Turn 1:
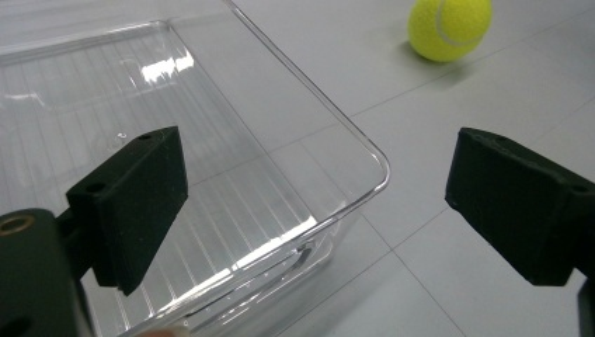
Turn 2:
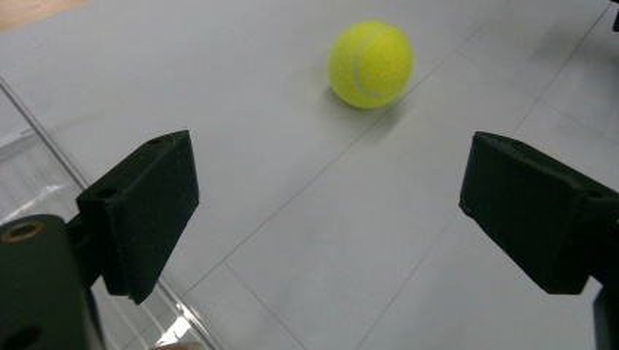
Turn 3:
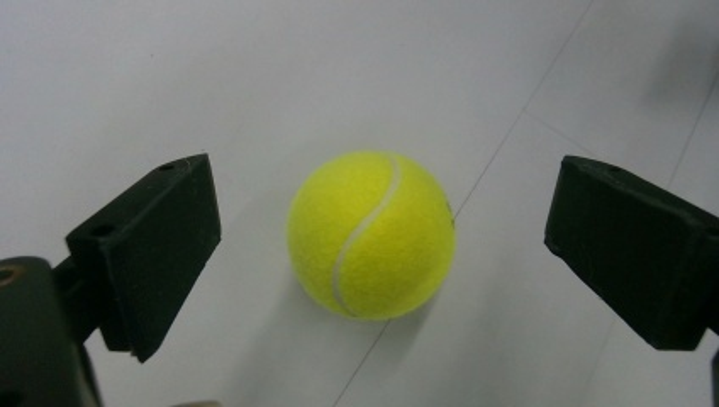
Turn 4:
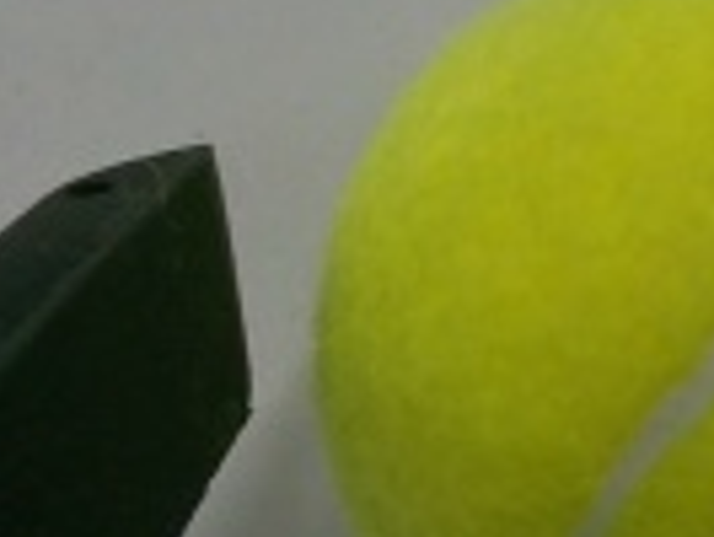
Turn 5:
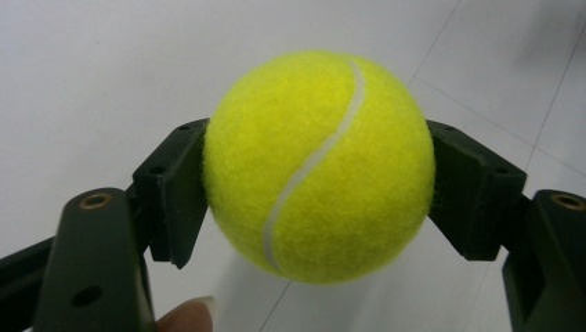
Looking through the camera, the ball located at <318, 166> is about 0.07m away.
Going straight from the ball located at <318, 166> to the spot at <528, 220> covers 0.05m.
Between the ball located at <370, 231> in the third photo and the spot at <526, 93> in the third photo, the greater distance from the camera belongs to the spot at <526, 93> in the third photo.
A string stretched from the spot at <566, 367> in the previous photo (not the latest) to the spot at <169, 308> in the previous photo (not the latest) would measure 0.04m.
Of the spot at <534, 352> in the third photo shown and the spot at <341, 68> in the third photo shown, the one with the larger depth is the spot at <341, 68> in the third photo shown.
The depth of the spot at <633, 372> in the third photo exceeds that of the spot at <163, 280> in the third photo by 0.10m.
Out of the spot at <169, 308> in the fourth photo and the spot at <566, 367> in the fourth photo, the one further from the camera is the spot at <169, 308> in the fourth photo.
